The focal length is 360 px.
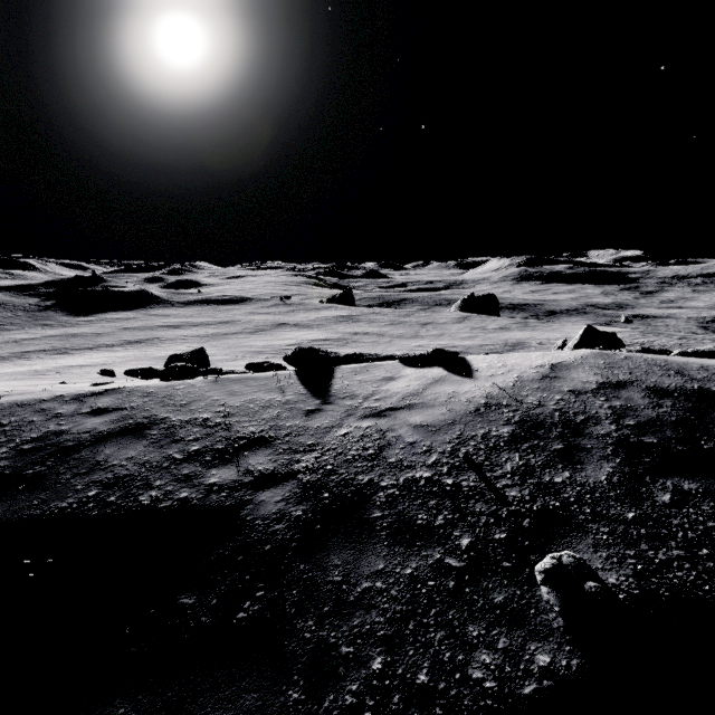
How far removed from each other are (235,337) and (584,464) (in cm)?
6434

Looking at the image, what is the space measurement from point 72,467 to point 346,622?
4.59m

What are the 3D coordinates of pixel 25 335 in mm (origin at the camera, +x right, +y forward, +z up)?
(-61882, 66562, 4056)

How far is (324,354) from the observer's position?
9.51 meters

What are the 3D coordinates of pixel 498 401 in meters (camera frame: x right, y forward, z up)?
(2.40, 6.06, -0.75)

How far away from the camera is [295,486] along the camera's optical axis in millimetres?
4613

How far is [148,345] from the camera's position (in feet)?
189

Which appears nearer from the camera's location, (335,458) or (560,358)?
(335,458)

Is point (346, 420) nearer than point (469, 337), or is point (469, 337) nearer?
point (346, 420)

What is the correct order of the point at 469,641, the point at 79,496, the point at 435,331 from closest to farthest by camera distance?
1. the point at 469,641
2. the point at 79,496
3. the point at 435,331

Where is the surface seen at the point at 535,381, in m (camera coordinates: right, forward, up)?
(3.28, 6.58, -0.44)

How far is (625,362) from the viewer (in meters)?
7.00

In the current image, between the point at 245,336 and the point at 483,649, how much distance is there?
65.8m

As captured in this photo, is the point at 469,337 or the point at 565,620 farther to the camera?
the point at 469,337

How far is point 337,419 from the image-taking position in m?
6.42

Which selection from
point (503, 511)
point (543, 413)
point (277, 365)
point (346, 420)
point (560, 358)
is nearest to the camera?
point (503, 511)

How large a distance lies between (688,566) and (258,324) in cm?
8086

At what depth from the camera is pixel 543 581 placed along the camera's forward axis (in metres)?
3.08

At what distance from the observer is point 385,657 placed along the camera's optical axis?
2.82m

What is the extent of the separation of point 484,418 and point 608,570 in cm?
261

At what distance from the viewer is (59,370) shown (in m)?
37.9

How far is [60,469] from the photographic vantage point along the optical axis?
202 inches

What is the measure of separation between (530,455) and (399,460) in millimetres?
1725
